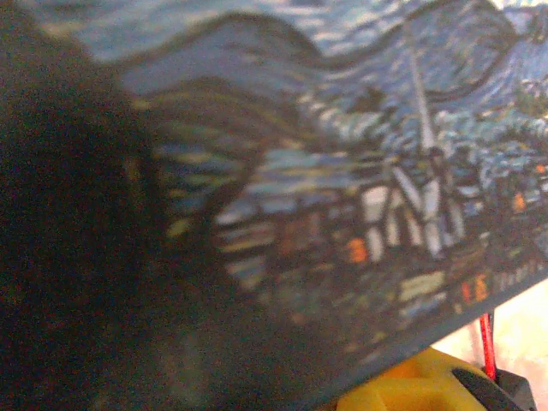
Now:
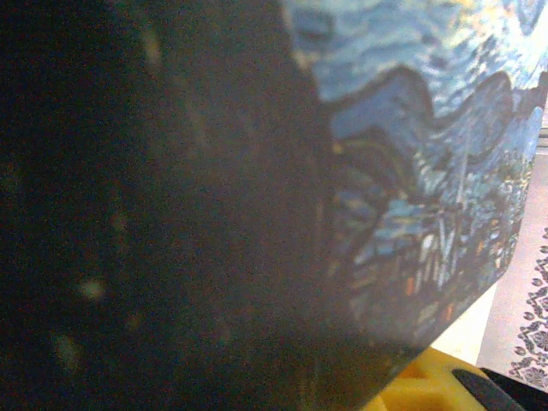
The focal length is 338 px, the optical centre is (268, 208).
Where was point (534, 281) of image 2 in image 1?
out of view
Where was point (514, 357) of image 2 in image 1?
out of view
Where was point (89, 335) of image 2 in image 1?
out of view
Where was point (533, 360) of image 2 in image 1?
out of view
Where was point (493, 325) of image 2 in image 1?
out of view
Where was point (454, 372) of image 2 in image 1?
on the gripper
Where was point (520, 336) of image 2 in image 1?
out of view
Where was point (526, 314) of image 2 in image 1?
out of view
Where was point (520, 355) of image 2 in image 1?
out of view
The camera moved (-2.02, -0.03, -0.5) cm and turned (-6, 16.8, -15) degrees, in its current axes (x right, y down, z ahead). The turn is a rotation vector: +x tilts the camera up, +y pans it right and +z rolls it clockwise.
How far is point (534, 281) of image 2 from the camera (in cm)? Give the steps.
In image 1: out of view, so can't triangulate
Estimated depth ≈ 56.8 cm
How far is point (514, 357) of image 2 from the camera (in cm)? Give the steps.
In image 1: out of view, so can't triangulate
Estimated depth ≈ 54.6 cm
